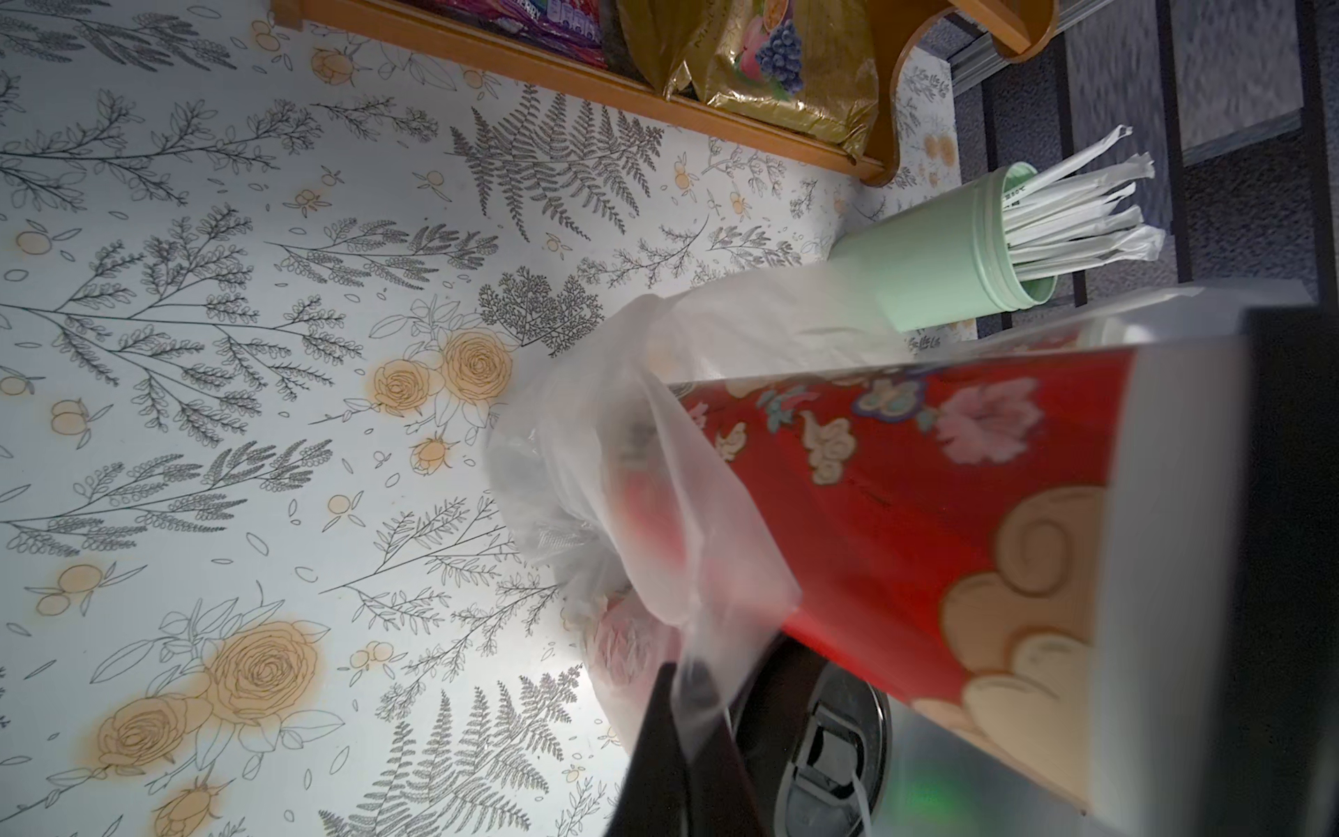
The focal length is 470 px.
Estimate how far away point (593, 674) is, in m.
0.29
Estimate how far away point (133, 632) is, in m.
0.20
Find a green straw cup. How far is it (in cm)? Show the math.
Position in the image: (932, 263)
Opposite edges: (926, 201), (976, 316)
Apparent size = √((976 - 926)² + (316 - 201)²) = 125 px
True size ≈ 10.0 cm
Distance from the camera = focal length × true size / apparent size = 470 × 10.0 / 125 = 37.6 cm
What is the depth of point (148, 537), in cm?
20.4
